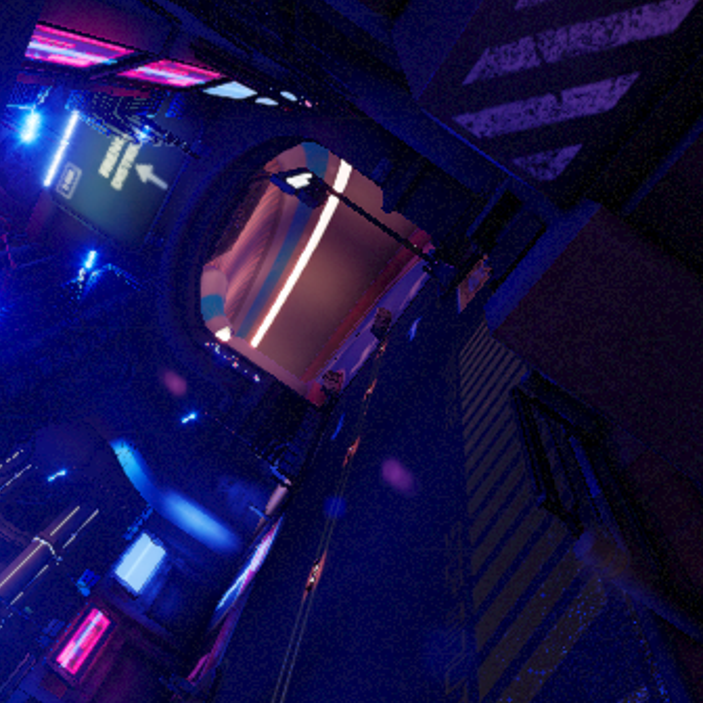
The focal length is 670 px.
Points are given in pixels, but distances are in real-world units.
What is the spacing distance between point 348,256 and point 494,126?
199 feet

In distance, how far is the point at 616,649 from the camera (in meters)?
5.68

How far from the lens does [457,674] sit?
7.51 metres

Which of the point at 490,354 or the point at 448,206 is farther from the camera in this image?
the point at 448,206

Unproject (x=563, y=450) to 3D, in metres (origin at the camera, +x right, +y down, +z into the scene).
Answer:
(2.72, 1.35, 9.08)

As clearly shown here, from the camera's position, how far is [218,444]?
3612 cm

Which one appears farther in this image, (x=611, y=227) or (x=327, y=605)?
(x=327, y=605)

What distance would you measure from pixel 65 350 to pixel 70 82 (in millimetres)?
17934

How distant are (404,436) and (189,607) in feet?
56.0

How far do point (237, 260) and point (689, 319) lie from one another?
2191 inches

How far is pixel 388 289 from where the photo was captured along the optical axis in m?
60.1

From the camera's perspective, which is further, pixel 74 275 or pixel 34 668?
pixel 74 275

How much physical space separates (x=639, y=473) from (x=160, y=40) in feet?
33.2

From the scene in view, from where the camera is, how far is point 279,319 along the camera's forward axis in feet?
248

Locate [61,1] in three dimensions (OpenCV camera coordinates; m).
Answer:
(-3.67, -4.35, 8.52)

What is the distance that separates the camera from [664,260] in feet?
10.5

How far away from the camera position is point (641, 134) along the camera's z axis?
348 centimetres

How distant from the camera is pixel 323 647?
12156 mm

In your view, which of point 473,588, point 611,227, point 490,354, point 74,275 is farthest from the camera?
point 74,275

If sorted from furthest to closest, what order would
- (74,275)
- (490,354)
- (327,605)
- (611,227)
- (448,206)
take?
(74,275) → (448,206) → (490,354) → (327,605) → (611,227)

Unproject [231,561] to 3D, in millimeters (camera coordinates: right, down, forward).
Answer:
(-5810, 10127, 30686)

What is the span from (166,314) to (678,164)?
34701 mm

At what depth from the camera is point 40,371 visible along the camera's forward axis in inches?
1009
